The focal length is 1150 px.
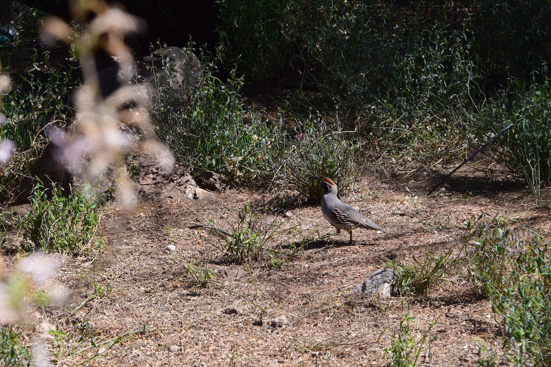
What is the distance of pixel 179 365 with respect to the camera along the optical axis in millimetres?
6168

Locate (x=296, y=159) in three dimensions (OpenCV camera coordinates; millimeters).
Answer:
(208, -230, 11227)

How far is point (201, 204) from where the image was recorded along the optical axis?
37.8 feet

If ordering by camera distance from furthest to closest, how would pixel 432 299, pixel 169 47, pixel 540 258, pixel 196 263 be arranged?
pixel 169 47 → pixel 196 263 → pixel 432 299 → pixel 540 258

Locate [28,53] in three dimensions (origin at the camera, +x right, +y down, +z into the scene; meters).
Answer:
(-4.05, -2.14, 18.94)

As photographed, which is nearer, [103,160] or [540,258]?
[103,160]

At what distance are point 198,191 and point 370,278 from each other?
473 cm

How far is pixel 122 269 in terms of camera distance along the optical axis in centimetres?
881

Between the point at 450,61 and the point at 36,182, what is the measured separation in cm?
575

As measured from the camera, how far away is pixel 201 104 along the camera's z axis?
12914 millimetres

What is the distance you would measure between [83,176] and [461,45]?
635 cm

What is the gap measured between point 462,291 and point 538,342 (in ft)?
7.64

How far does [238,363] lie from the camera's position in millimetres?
6164

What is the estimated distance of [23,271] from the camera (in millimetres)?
7977

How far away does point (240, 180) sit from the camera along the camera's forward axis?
12.5 meters

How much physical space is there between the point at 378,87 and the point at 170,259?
556cm

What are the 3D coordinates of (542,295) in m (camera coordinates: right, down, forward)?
(1.37, 0.58, 5.93)

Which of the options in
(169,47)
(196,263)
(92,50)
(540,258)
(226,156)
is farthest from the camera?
(169,47)

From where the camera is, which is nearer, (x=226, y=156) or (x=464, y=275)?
(x=464, y=275)

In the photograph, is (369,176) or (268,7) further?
(268,7)

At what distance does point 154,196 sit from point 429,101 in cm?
412

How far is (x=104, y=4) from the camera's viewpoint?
183cm

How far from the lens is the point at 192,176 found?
1252cm
